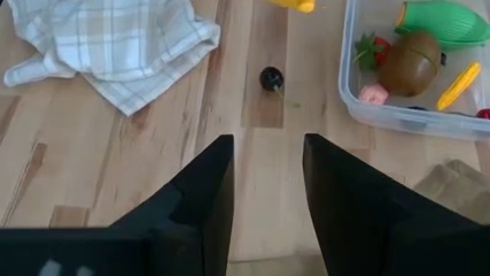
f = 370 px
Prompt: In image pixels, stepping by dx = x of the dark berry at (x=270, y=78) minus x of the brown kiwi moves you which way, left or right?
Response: Left

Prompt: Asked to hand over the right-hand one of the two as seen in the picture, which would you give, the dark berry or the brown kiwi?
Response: The brown kiwi

